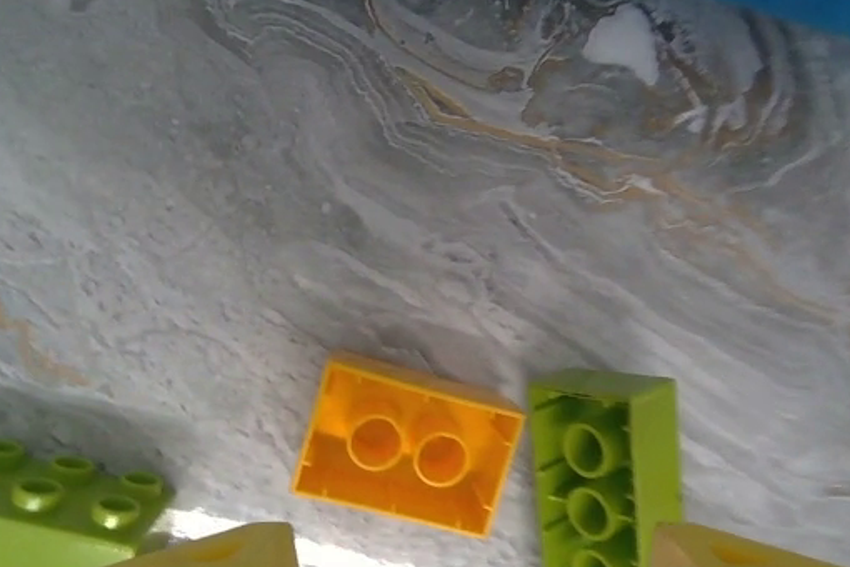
To drag the lime green brick located at (605, 427) away from the orange brick located at (405, 444), should I pull it leftward in the picture?

no

If the picture were reflected across its vertical centre line, is the lime green brick located at (605, 427) then to the right or left of the orange brick located at (405, 444)?

left

